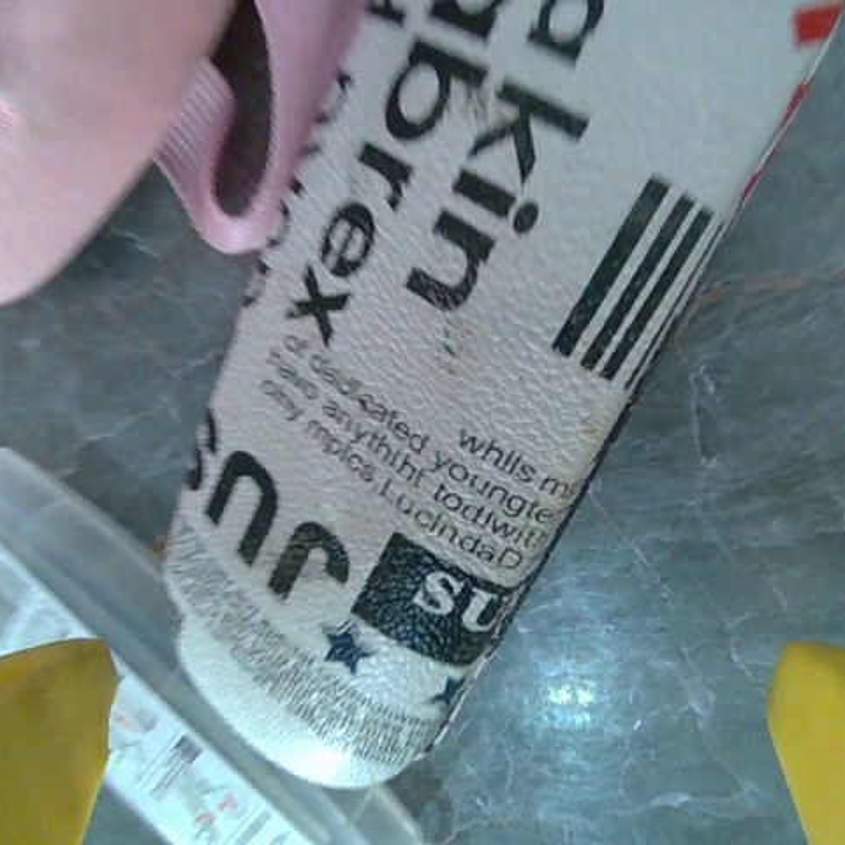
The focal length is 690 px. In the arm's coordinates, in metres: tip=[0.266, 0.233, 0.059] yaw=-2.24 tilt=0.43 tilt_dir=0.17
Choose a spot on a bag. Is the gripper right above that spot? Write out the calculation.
Bag: pixel (22, 113)
Spot straight below the gripper: (459, 652)
Gap right in the picture ≈ -0.058 m
Gap up in the picture ≈ 0.075 m
Picture right, in the arm's axes = (cos(yaw), sin(yaw)) = (cos(-2.24), sin(-2.24)) = (-0.620, -0.784)
Picture up, in the arm's axes = (-sin(yaw), cos(yaw)) = (0.784, -0.620)
Move = gap right · picture right + gap up · picture up = -0.058 · (-0.620, -0.784) + 0.075 · (0.784, -0.620) = (0.095, -0.001) m
New position = tip + move = (0.266, 0.233) + (0.095, -0.001) = (0.361, 0.232) m
Length of the move = √(0.095² + (-0.001)²) = 0.095 m
Lined up (within 0.02 m)? 0.095 ≥ 0.02, so no
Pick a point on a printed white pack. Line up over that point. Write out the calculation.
Printed white pack: pixel (530, 175)
Spot straight below the gripper: (459, 652)
Gap right in the picture ≈ 0.010 m
Gap up in the picture ≈ 0.065 m
Picture right, in the arm's axes = (cos(yaw), sin(yaw)) = (cos(-2.24), sin(-2.24)) = (-0.620, -0.784)
Picture up, in the arm's axes = (-sin(yaw), cos(yaw)) = (0.784, -0.620)
Move = gap right · picture right + gap up · picture up = 0.010 · (-0.620, -0.784) + 0.065 · (0.784, -0.620) = (0.045, -0.048) m
New position = tip + move = (0.266, 0.233) + (0.045, -0.048) = (0.311, 0.185) m
Length of the move = √(0.045² + (-0.048)²) = 0.066 m
Already lined up (within 0.02 m)? 0.066 ≥ 0.02, so no
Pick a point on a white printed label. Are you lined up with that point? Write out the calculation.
White printed label: pixel (166, 773)
Spot straight below the gripper: (459, 652)
Gap right in the picture ≈ -0.072 m
Gap up in the picture ≈ -0.051 m
Picture right, in the arm's axes = (cos(yaw), sin(yaw)) = (cos(-2.24), sin(-2.24)) = (-0.620, -0.784)
Picture up, in the arm's axes = (-sin(yaw), cos(yaw)) = (0.784, -0.620)
Move = gap right · picture right + gap up · picture up = -0.072 · (-0.620, -0.784) + (-0.051) · (0.784, -0.620) = (0.005, 0.088) m
New position = tip + move = (0.266, 0.233) + (0.005, 0.088) = (0.271, 0.321) m
Length of the move = √(0.005² + 0.088²) = 0.088 m
Lined up (within 0.02 m)? 0.088 ≥ 0.02, so no
